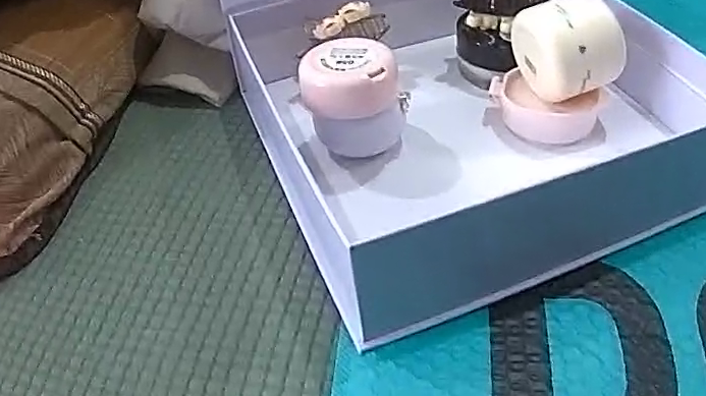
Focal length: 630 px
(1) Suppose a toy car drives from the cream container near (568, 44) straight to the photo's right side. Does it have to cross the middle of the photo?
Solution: no
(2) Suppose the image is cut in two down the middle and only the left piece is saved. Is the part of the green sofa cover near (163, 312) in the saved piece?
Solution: yes
